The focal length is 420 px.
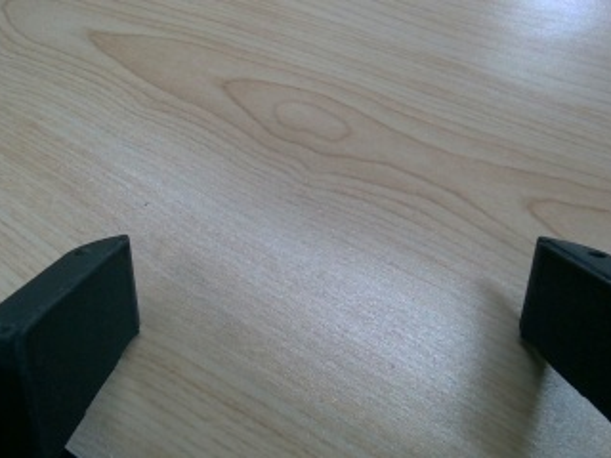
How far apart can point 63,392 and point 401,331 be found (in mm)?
70

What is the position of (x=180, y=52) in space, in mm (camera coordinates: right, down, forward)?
(-44, -62, 143)

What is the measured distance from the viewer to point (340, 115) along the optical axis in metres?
0.13

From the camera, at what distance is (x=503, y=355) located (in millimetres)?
96

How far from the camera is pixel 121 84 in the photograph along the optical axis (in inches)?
5.33

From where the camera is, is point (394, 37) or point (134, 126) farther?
point (394, 37)

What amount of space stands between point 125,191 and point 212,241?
0.101 ft

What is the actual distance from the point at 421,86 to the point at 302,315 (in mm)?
86

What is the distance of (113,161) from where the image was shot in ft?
0.40

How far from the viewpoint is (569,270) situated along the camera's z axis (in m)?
0.07

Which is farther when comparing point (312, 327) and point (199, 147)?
point (199, 147)

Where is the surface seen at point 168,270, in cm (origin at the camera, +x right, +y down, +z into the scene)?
(-3.5, 1.0, 10.4)

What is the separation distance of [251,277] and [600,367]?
0.07 metres

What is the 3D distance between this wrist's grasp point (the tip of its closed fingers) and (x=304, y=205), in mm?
14

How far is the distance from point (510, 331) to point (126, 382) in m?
0.09

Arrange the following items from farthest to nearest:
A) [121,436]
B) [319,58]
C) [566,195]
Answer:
[319,58], [566,195], [121,436]

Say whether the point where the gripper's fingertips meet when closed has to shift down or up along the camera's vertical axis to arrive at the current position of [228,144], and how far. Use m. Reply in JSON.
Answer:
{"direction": "up", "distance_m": 0.032}

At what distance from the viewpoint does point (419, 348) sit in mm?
96

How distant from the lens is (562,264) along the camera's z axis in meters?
0.08

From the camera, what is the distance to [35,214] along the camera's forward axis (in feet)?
0.36

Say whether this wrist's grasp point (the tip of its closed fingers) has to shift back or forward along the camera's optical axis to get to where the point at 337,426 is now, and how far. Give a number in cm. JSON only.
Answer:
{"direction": "back", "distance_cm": 2.5}

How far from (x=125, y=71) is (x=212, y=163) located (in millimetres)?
52

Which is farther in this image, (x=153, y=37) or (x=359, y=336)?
(x=153, y=37)

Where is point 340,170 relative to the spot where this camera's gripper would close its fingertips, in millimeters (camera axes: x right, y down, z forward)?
(5, -23, 8)

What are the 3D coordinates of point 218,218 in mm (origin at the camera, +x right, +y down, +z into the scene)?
(-24, -3, 112)

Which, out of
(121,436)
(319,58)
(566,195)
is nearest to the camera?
(121,436)

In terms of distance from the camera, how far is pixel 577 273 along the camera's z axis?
73 millimetres
